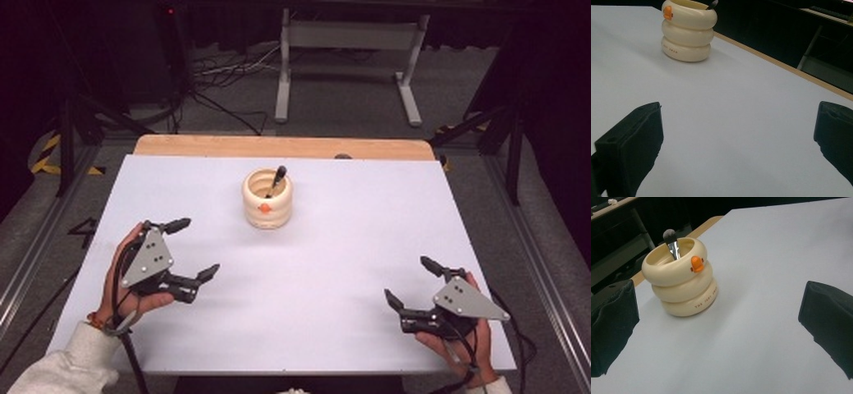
Query: The cup at (680, 276) is less than 40 cm from camera, true? Answer yes or no.
Result: yes
Query: Find the distance between the point at (732, 378) and the cup at (680, 276).
Result: About 14.0 cm apart.
Query: Depth of the point at (637, 285) from the viewer?
Result: Roughly 43.9 cm from the viewpoint.
Query: Farther one, the point at (612, 324) or the point at (732, 378)?
Result: The point at (732, 378) is more distant.
